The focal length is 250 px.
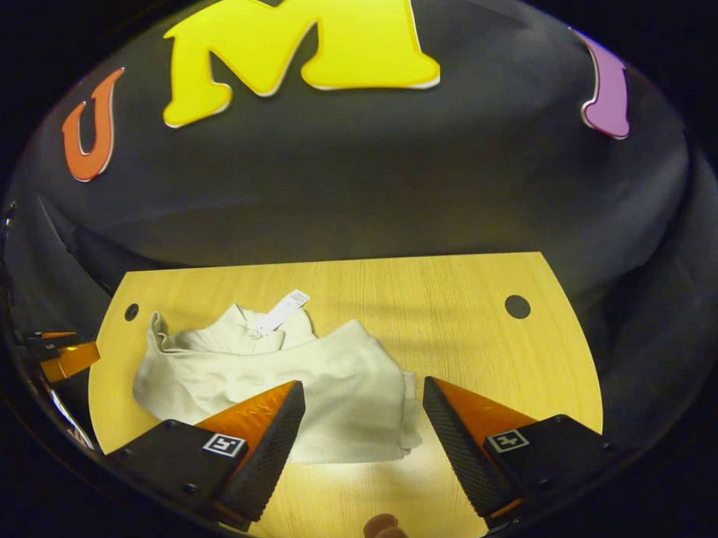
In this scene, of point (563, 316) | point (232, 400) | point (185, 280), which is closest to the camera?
point (232, 400)

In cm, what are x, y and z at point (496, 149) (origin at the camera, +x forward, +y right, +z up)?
(28.1, 19.9, 20.0)

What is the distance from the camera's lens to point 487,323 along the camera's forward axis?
1.294 ft

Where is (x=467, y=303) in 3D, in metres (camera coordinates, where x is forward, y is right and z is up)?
(0.431, 0.205, -0.074)

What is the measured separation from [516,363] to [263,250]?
54.0 cm

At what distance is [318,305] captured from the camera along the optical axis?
0.447 meters

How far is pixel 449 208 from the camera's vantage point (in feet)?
1.290

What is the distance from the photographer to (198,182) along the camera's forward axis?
33.6 cm

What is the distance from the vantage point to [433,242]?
0.474m

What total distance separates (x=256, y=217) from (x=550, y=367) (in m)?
0.614

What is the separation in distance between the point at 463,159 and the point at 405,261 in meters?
0.274

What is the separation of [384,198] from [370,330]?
248mm

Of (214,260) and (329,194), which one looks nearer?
(329,194)

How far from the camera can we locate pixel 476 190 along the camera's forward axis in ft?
1.154

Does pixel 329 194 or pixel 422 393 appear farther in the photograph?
pixel 329 194

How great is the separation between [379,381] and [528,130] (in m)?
0.470

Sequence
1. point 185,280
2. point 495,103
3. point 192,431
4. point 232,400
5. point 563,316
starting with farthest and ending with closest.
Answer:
1. point 185,280
2. point 563,316
3. point 232,400
4. point 495,103
5. point 192,431

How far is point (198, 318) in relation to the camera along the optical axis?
16.85 inches

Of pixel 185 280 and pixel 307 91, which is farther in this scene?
pixel 185 280

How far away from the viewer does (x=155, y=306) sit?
1.486 feet

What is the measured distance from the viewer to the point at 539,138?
246mm

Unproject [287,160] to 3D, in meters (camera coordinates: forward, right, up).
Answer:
(0.318, -0.103, 0.179)

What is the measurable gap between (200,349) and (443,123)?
0.564m
